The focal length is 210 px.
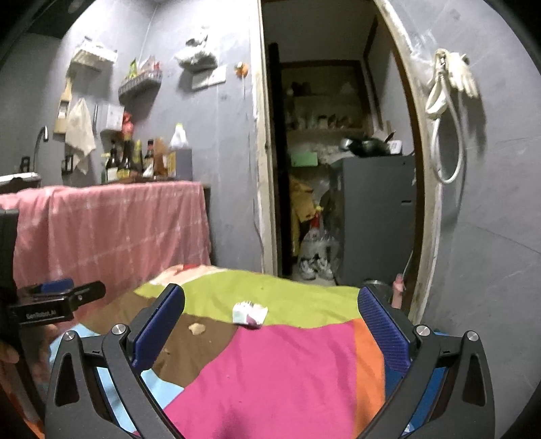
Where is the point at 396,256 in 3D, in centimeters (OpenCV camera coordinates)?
(75.0, 18.5, 104.0)

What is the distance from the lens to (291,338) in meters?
0.241

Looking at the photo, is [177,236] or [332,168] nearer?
[177,236]

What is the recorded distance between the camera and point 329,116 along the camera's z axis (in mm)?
1789

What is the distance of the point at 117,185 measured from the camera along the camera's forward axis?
38.3 centimetres

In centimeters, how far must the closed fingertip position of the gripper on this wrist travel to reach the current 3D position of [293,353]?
14.8

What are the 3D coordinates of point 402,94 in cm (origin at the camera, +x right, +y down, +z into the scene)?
(89.3, -87.0, 96.1)

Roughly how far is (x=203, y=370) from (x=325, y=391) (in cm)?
13.6

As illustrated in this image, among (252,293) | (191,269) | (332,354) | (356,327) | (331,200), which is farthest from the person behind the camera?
(331,200)

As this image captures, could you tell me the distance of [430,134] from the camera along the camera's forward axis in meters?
0.581

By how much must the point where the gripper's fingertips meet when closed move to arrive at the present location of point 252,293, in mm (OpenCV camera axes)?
(-31, 92, 244)

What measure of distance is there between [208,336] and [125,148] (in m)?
0.836

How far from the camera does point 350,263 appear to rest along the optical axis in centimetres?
110.8

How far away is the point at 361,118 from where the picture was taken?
5.543 ft

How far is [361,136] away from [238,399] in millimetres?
2124

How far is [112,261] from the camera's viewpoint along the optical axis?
360mm

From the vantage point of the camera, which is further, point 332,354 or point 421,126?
point 421,126

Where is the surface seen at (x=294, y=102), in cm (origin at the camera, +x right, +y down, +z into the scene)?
(26.2, -123.2, 182.3)

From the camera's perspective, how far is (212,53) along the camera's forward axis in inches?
26.25

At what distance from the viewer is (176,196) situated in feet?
1.946

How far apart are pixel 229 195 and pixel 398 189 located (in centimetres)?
90.6

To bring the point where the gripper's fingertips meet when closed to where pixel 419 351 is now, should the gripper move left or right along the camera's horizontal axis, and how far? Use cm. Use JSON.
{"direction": "right", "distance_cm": 5.4}

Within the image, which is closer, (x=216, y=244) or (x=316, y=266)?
(x=216, y=244)

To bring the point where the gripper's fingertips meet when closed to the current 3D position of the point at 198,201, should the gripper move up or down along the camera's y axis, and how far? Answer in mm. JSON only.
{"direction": "up", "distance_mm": 121}

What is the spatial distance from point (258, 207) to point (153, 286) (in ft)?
1.657

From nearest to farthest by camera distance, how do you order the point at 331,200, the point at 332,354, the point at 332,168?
the point at 332,354 < the point at 332,168 < the point at 331,200

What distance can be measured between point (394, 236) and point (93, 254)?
129.3 cm
